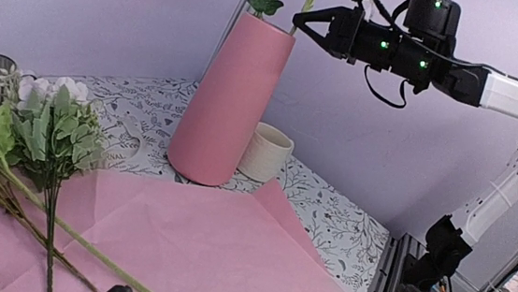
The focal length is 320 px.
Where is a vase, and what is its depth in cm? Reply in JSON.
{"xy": [226, 107], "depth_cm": 45.6}
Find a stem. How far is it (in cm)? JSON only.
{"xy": [17, 182], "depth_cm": 27.9}
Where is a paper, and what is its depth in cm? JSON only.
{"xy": [208, 248], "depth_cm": 39.9}
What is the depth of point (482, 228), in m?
0.459
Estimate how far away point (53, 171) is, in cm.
31.1
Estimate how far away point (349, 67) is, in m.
0.778
